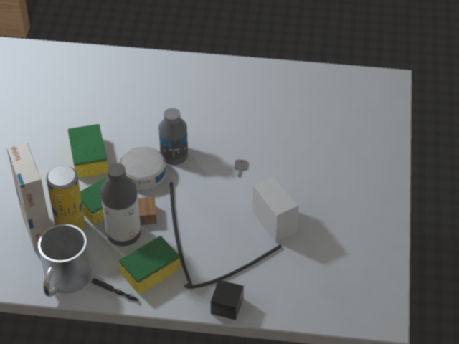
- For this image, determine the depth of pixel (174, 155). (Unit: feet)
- 6.5 ft from the camera.
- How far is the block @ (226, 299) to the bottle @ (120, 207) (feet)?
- Just about 0.8 ft.
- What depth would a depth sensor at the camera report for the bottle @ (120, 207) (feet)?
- Estimated at 5.9 ft.
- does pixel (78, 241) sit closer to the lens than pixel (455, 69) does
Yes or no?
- Yes.
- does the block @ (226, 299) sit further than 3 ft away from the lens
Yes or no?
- Yes.
